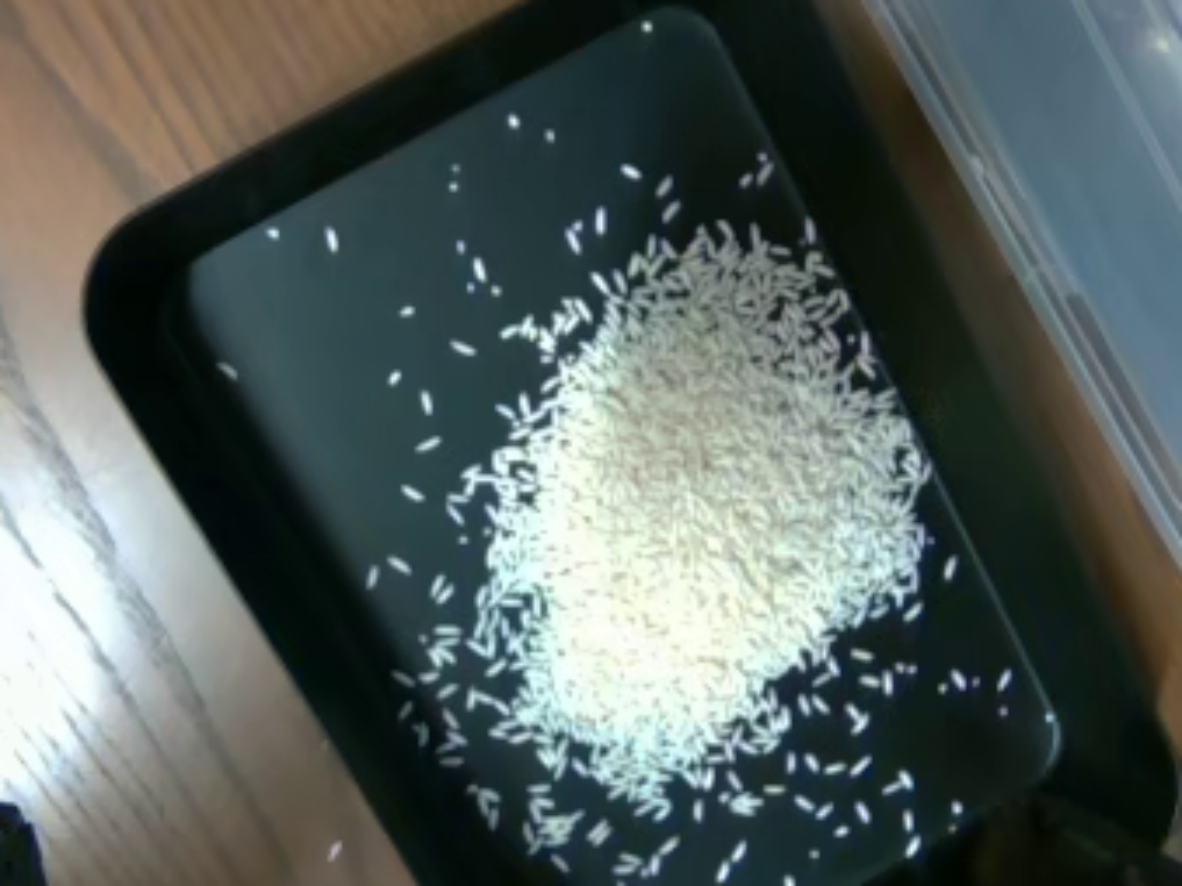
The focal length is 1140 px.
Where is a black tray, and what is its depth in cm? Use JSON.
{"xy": [664, 61], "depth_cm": 29.8}
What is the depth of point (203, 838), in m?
0.312
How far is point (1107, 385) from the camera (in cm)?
31.9
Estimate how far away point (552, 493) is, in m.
0.307
